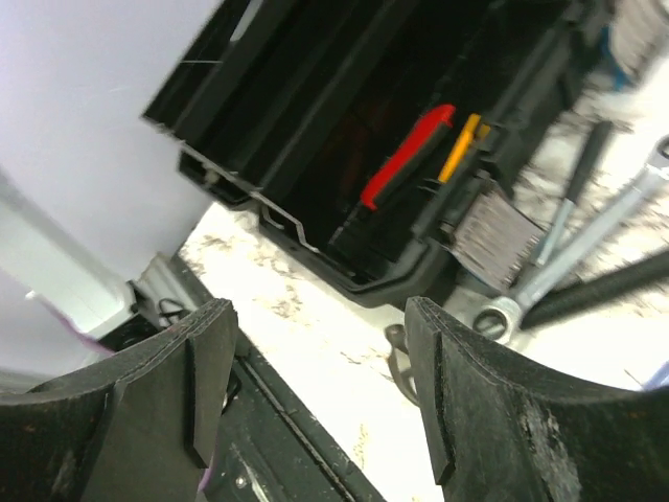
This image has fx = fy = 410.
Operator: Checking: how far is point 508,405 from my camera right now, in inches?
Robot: 2.4 in
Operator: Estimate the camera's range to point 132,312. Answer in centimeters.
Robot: 45.0 cm
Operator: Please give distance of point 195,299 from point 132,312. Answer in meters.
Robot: 0.181 m
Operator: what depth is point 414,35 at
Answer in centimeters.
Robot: 45.0 cm
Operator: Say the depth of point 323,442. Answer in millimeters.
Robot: 396 mm
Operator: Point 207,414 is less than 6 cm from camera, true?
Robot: no
